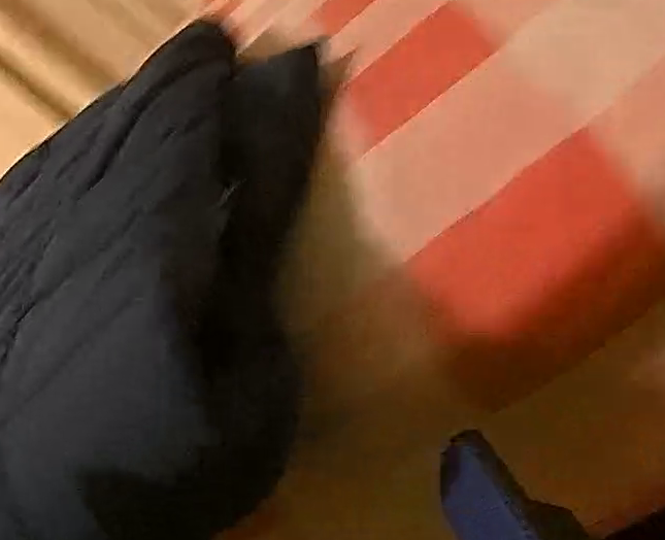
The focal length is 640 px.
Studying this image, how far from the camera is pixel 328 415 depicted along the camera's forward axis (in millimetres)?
136

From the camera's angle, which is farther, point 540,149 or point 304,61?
point 304,61

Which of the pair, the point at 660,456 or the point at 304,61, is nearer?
the point at 660,456

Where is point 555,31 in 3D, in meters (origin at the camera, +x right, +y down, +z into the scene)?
(0.062, -0.062, 0.157)

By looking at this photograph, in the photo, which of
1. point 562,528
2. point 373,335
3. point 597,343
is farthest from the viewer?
point 373,335

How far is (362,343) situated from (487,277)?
31 mm

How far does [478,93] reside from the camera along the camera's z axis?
16.6 cm

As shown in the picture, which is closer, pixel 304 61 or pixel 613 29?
pixel 613 29

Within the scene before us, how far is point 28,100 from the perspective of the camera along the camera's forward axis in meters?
1.191

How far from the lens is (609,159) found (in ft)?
0.395

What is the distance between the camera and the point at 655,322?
0.377 feet

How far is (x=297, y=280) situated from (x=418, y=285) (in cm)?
4.3

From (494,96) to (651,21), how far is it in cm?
4.7

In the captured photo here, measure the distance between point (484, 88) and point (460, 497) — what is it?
108 millimetres

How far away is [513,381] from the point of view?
123 mm

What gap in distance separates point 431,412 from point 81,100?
1248mm

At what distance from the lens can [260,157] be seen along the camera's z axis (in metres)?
0.202

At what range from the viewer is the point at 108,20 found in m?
1.153

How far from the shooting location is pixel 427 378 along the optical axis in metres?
0.127

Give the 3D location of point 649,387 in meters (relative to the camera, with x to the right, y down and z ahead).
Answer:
(0.067, 0.024, 0.121)

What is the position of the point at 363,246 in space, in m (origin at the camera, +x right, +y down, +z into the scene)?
(0.008, -0.006, 0.162)

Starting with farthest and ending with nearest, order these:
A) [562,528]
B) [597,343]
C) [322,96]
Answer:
[322,96]
[597,343]
[562,528]

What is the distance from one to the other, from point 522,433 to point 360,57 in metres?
0.160
